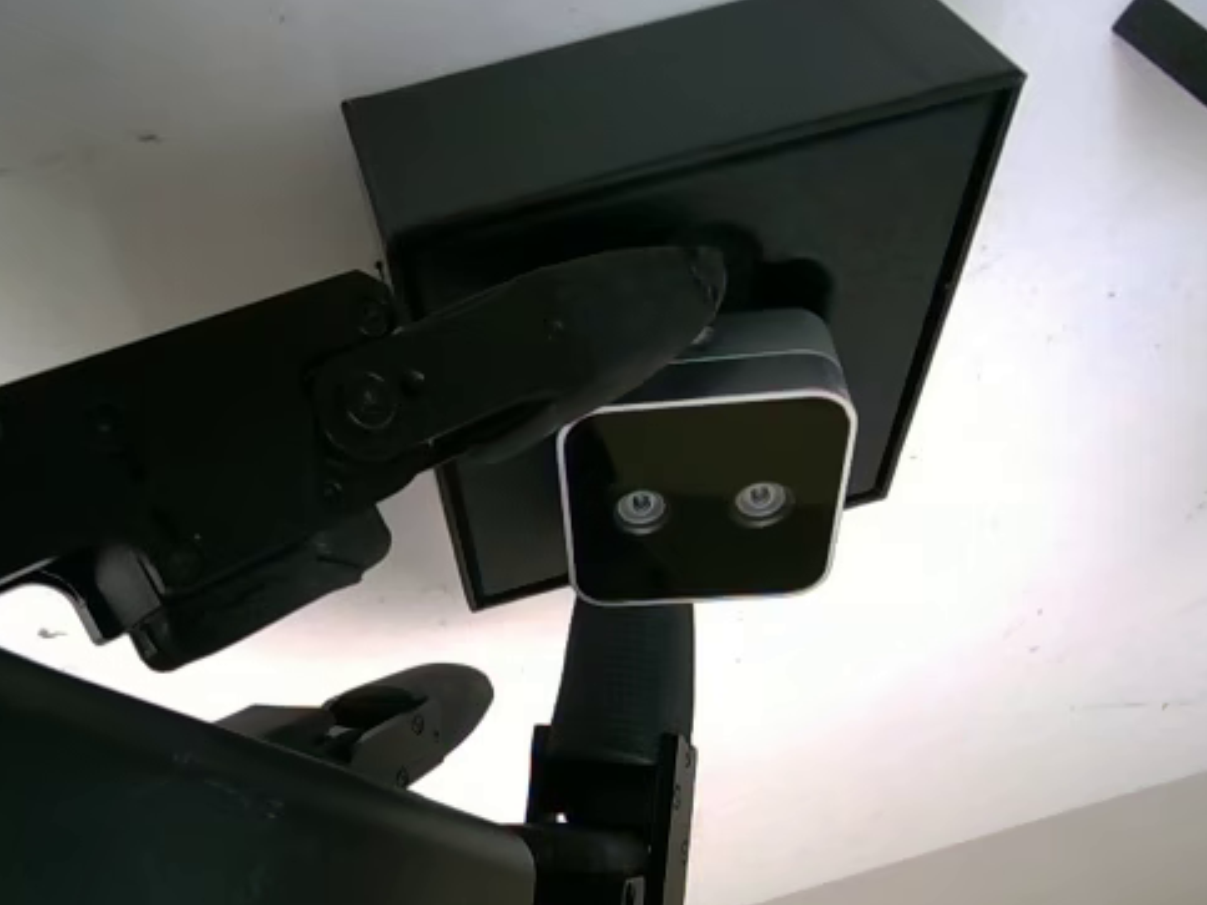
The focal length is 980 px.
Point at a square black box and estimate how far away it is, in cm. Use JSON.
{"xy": [694, 183], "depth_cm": 12.2}
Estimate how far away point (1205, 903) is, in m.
0.63
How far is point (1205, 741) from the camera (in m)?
0.55
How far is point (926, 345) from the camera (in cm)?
15.0
